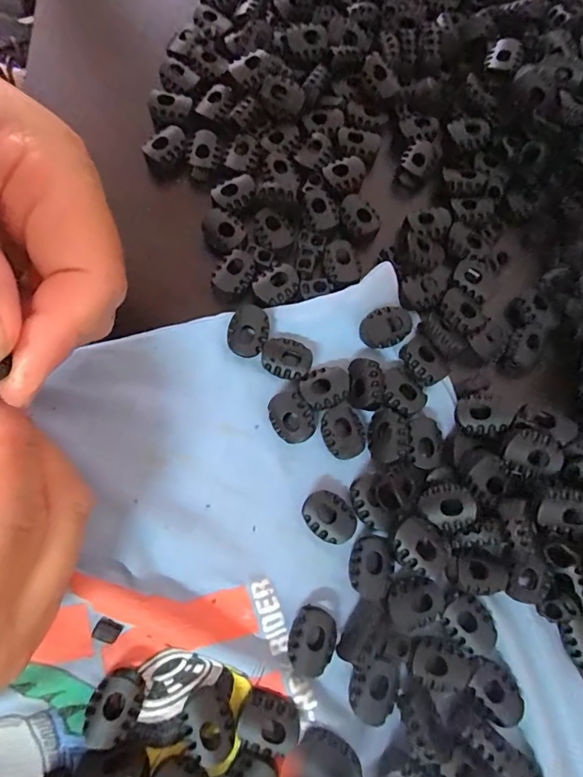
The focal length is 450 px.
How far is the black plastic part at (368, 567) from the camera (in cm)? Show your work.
Edge pixels: (370, 533), (370, 601)
Physical size ≈ 2.6 cm
Size in pixels = 601 − 533 = 68 px
Distance from the camera = focal length × physical size ÷ size in pixels = 450 × 2.6 ÷ 68 = 17.2 cm
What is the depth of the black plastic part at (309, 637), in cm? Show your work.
Edge pixels: (320, 606), (302, 677)
Physical size ≈ 2.7 cm
Size in pixels = √((320 − 302)² + (677 − 606)²) = 73 px
Distance from the camera = focal length × physical size ÷ size in pixels = 450 × 2.7 ÷ 73 = 16.6 cm
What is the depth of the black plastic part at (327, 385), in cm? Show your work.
Edge pixels: (298, 388), (349, 388)
Physical size ≈ 2.1 cm
Size in pixels = 349 − 298 = 51 px
Distance from the camera = focal length × physical size ÷ size in pixels = 450 × 2.1 ÷ 51 = 18.5 cm
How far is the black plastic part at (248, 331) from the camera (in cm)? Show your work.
Edge pixels: (248, 304), (248, 358)
Physical size ≈ 2.3 cm
Size in pixels = 358 − 304 = 54 px
Distance from the camera = focal length × physical size ÷ size in pixels = 450 × 2.3 ÷ 54 = 19.2 cm
